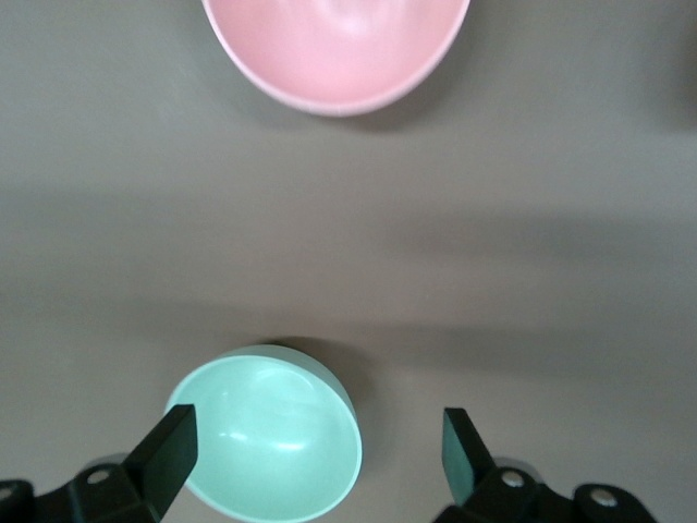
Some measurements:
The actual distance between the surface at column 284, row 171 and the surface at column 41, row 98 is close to 17.5 centimetres.
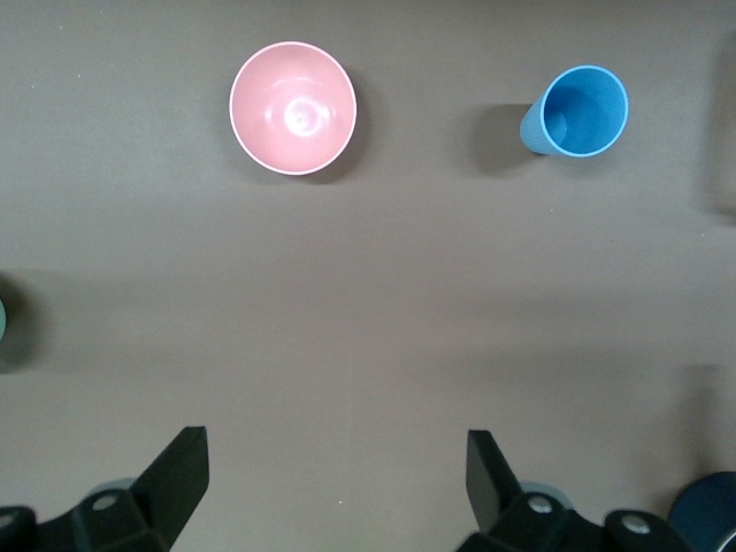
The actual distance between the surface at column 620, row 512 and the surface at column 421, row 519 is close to 58.4 centimetres.
